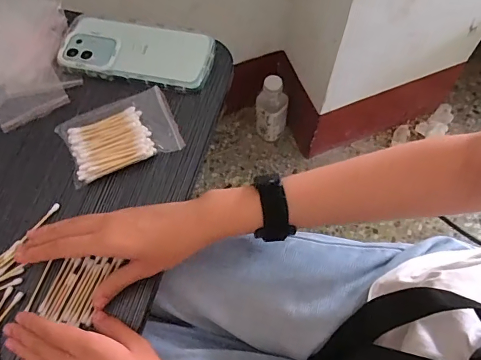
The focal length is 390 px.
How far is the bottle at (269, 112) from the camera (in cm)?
90.1
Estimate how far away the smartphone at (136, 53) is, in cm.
44.0
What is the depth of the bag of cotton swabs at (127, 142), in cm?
40.1
